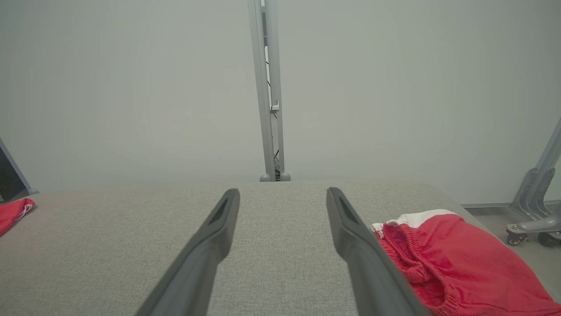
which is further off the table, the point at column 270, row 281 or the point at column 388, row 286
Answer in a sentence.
The one that's higher is the point at column 388, row 286.
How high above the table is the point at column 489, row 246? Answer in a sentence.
Relative to the table, the height of the point at column 489, row 246 is 0.03 metres.
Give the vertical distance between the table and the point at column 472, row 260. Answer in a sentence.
The point at column 472, row 260 is 0.03 metres above the table.
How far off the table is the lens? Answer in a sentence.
The camera is 0.23 metres above the table.
